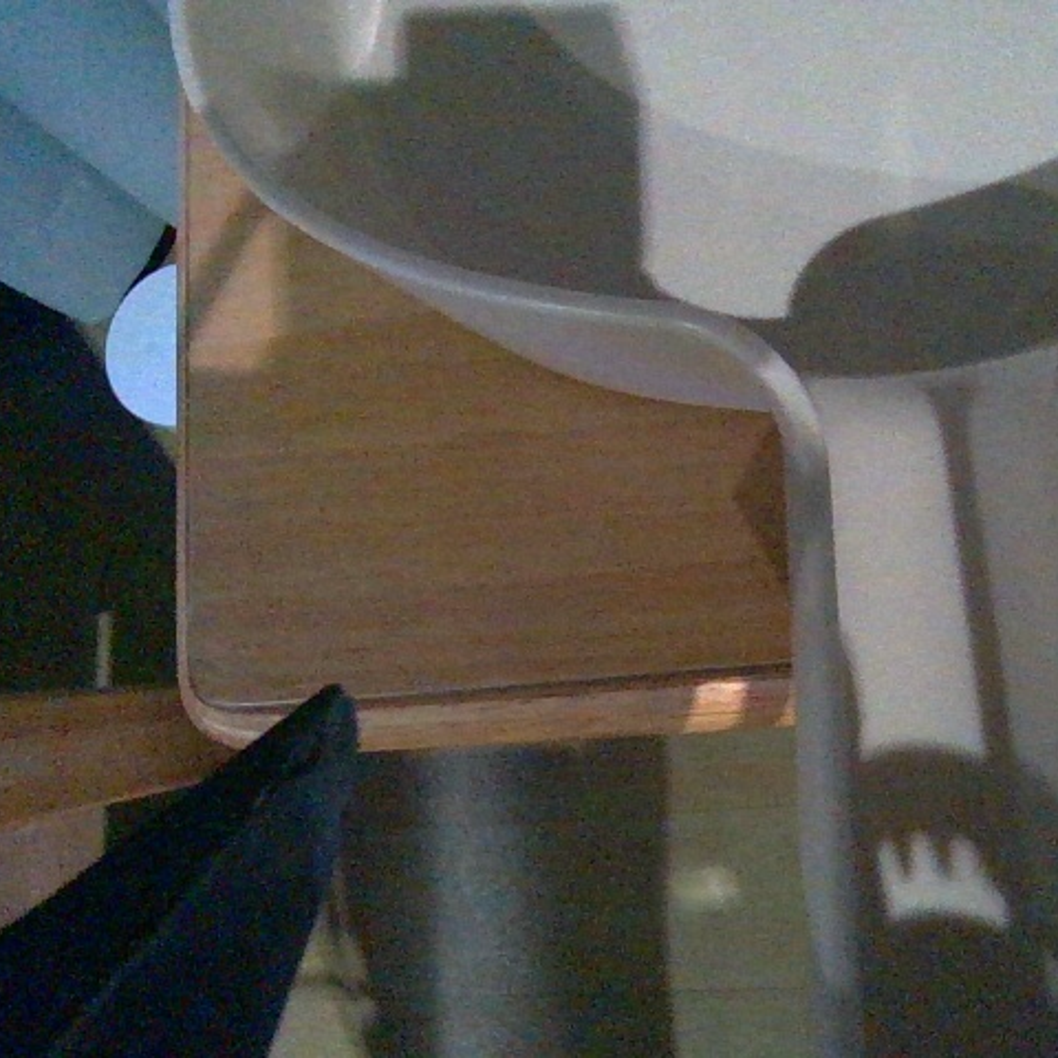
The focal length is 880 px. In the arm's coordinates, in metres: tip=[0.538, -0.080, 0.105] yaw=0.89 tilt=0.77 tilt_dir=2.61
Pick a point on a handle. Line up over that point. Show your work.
Handle: at (944, 662)
Where the gripper would land: (702, 736)
Gap right in the image ~ 0.028 m
Gap up in the image ~ 0.006 m
Image right, in the arm's axes = (cos(yaw), sin(yaw)) = (cos(0.89), sin(0.89)) = (0.629, 0.777)
Image up, in the arm's axes = (-sin(yaw), cos(yaw)) = (-0.777, 0.629)
Move = gap right * image right + gap up * image up = 0.028 * (0.629, 0.777) + 0.006 * (-0.777, 0.629) = (0.013, 0.026) m
Goal = tip + move = (0.538, -0.080) + (0.013, 0.026) = (0.551, -0.054) m
Distance to move = sqrt(0.013**2 + 0.026**2) = 0.029 m
Lined up already (within 0.02 m)? 0.029 >= 0.02, so no
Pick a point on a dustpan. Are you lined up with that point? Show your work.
Dustpan: at (790, 155)
Where the gripper would land: (702, 736)
Gap right in the image ~ 0.018 m
Gap up in the image ~ 0.108 m
Image right, in the arm's axes = (cos(yaw), sin(yaw)) = (cos(0.89), sin(0.89)) = (0.629, 0.777)
Image up, in the arm's axes = (-sin(yaw), cos(yaw)) = (-0.777, 0.629)
Move = gap right * image right + gap up * image up = 0.018 * (0.629, 0.777) + 0.108 * (-0.777, 0.629) = (-0.073, 0.082) m
Goal = tip + move = (0.538, -0.080) + (-0.073, 0.082) = (0.465, 0.002) m
Distance to move = sqrt((-0.073)**2 + 0.082**2) = 0.110 m
Lined up (within 0.02 m)? 0.110 >= 0.02, so no
